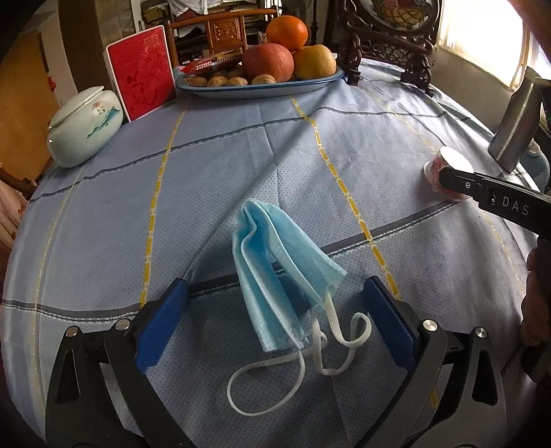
(1) Find a blue checked tablecloth. Give the pixel, then the depth in m.
Solution: (103, 214), 0.148 m
(2) Can you tell me whether the spot at pixel (361, 95) or the spot at pixel (141, 302) is closer to the camera?
Solution: The spot at pixel (141, 302).
(3) Where in the image do you see the red box, and how far from the camera (in m)?
Solution: (141, 72), 0.214 m
